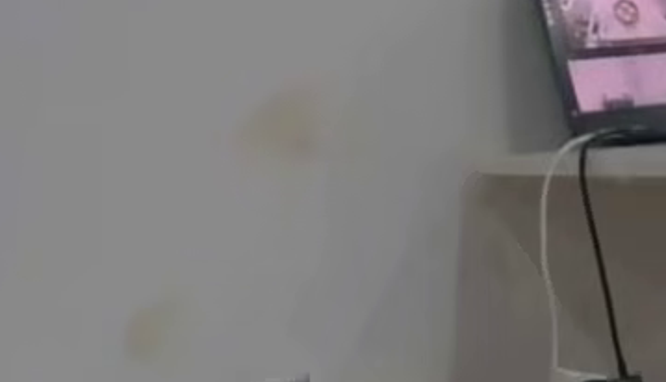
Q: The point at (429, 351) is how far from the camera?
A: 65.3 cm.
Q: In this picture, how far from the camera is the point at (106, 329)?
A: 58.4 cm.
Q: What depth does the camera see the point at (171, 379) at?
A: 59.6 cm.
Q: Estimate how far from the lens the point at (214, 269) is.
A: 60.5 cm.
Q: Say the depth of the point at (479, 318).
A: 66.6 cm.
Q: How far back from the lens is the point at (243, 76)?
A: 61.1 cm.
